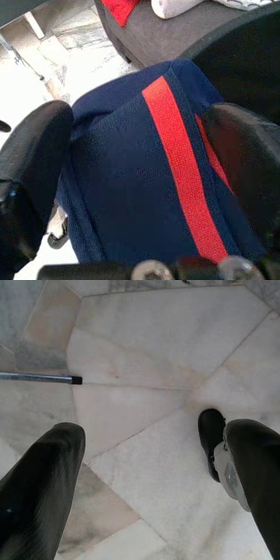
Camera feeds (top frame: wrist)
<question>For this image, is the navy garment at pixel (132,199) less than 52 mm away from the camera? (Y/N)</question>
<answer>N</answer>
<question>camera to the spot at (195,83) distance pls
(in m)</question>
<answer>It's roughly 0.113 m from the lens.</answer>
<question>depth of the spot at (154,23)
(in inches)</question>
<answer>Somewhere near 26.6 in.</answer>
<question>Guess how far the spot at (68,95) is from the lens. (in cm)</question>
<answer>The depth is 95.1 cm.</answer>
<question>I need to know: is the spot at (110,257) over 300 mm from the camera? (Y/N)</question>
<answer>N</answer>
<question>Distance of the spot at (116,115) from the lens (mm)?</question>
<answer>Its depth is about 105 mm.</answer>
